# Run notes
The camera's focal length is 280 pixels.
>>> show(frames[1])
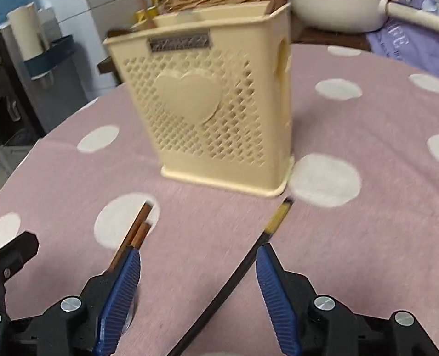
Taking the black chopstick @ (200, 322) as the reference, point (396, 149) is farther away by 0.090 m.
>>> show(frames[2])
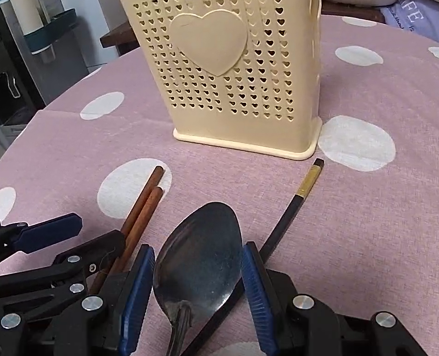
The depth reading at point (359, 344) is 0.065 m.
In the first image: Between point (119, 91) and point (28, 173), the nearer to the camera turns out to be point (28, 173).
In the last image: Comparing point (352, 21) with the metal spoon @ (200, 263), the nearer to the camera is the metal spoon @ (200, 263).
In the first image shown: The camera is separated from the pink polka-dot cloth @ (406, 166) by 0.243 m.
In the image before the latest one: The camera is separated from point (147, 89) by 0.221 m.
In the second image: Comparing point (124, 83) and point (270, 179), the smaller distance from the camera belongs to point (270, 179).
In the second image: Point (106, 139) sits 0.296 m from the camera.
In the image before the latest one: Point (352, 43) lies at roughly 0.551 m from the camera.
